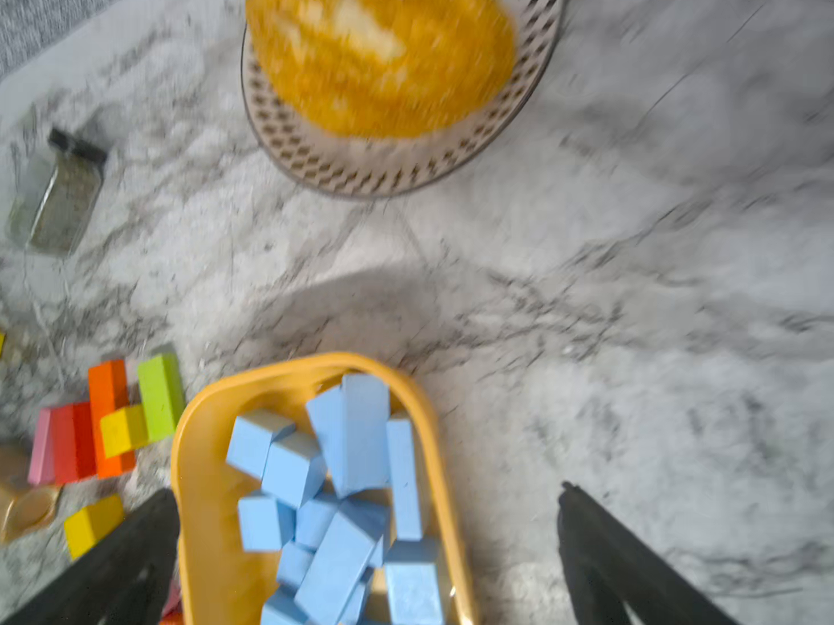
Question: Can you estimate how wide the light blue block at 293,478 actually is?
Answer: Around 39 millimetres.

Question: Compare the blue cube at 419,583 with the yellow tray: which one is closer to the camera?
Answer: The blue cube.

Question: If I drew a straight line from the light blue block at 293,478 to the blue cube at 419,583, how long would it be?
Answer: Around 91 millimetres.

Question: Along the viewing direction, how far away is the light blue block at 293,478?
Answer: Around 244 millimetres.

